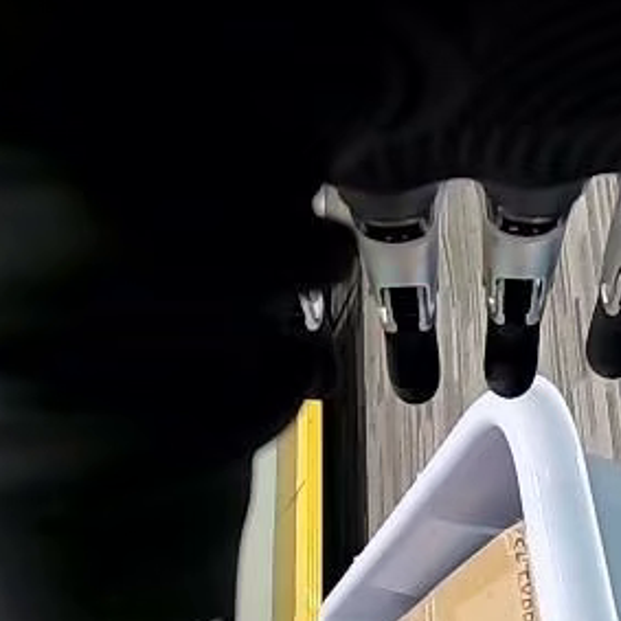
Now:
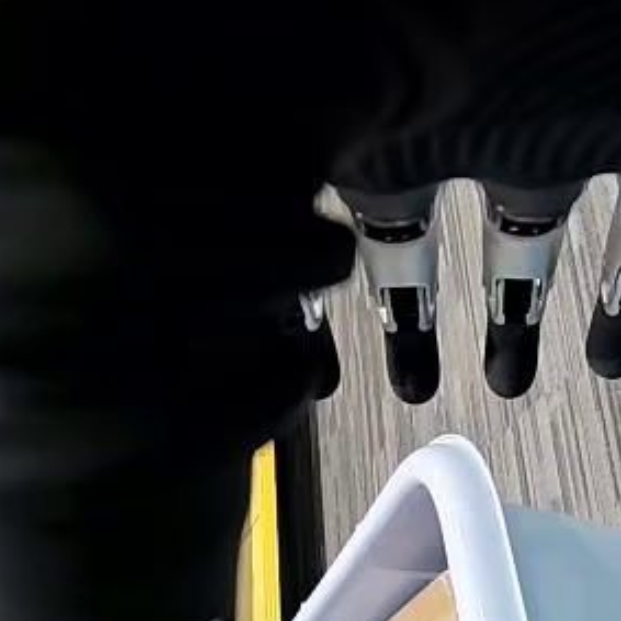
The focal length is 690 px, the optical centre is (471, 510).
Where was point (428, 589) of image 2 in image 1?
[490, 545]
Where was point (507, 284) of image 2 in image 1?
on the gripper
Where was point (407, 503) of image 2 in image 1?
[475, 449]
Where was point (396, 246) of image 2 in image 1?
on the gripper
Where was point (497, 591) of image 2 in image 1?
[575, 539]
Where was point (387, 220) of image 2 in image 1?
on the gripper
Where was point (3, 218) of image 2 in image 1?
on the gripper
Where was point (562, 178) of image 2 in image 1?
on the gripper
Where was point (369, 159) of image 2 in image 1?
on the gripper
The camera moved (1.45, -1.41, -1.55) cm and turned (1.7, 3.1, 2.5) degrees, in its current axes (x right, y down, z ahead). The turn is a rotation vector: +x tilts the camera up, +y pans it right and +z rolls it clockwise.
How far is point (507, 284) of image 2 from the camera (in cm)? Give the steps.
Same point in image 1: it moves with the camera, so can't triangulate
Depth ≈ 16.0 cm
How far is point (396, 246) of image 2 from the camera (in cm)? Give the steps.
Same point in image 1: it moves with the camera, so can't triangulate
Depth ≈ 14.2 cm
